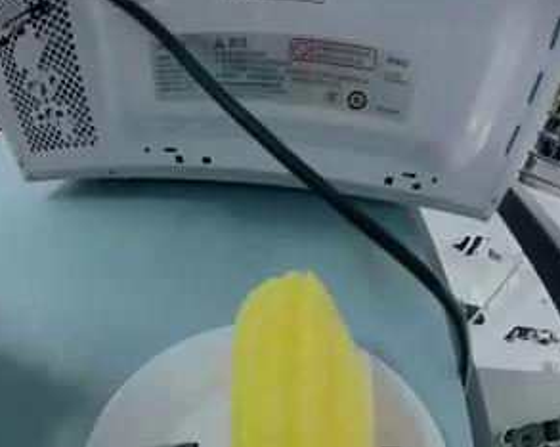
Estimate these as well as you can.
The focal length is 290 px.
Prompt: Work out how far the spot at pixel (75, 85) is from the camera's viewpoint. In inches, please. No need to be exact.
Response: 8in.

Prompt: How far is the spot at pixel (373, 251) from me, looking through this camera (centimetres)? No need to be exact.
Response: 21cm.

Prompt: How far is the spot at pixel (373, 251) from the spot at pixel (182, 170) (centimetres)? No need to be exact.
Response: 16cm.

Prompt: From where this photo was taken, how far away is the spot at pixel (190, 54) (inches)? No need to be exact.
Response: 5in.

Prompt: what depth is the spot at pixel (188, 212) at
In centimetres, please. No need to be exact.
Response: 23cm.

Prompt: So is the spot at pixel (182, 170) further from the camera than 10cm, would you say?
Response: Yes.

